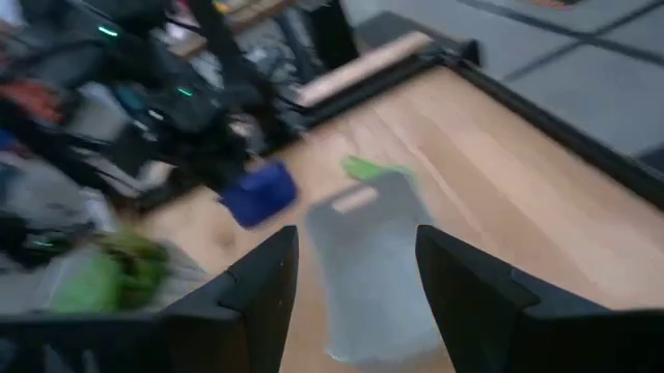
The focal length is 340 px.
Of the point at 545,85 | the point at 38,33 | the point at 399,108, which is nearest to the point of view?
the point at 38,33

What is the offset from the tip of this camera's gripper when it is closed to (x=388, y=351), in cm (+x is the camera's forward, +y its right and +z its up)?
(17.2, 3.7, -12.0)

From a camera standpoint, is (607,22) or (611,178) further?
(607,22)

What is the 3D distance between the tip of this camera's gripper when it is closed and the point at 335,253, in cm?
34.9

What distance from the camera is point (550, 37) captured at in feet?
6.75

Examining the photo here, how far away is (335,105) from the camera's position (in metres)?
0.69

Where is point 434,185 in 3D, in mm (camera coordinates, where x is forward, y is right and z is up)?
(466, 142, -1)

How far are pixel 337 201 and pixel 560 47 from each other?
2.20 m

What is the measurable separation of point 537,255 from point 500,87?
0.966 feet

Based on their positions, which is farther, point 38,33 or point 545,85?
point 545,85

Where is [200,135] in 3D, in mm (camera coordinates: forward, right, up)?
(334, -129, 50)

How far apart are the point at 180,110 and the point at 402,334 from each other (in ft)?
1.02

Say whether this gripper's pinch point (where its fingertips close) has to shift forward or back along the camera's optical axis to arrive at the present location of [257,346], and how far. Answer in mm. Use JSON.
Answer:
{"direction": "back", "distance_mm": 45}

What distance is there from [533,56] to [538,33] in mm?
262

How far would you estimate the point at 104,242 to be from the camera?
1.199 ft

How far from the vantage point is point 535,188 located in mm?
401

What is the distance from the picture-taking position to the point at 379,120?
61.8 cm

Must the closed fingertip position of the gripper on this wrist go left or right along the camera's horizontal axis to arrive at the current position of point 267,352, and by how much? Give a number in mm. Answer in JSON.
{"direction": "left", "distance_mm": 24}

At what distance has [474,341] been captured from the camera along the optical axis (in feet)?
0.25

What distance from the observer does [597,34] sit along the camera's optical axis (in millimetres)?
1913

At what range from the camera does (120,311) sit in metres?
0.34

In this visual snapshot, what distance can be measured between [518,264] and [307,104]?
51.3cm

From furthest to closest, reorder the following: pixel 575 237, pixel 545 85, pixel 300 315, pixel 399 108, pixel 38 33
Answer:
pixel 545 85 > pixel 399 108 > pixel 300 315 > pixel 575 237 > pixel 38 33

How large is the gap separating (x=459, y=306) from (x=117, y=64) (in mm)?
336

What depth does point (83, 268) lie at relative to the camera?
1.162 ft

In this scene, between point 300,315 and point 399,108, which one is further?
point 399,108

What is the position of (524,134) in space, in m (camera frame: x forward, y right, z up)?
(0.464, 0.267, 0.071)
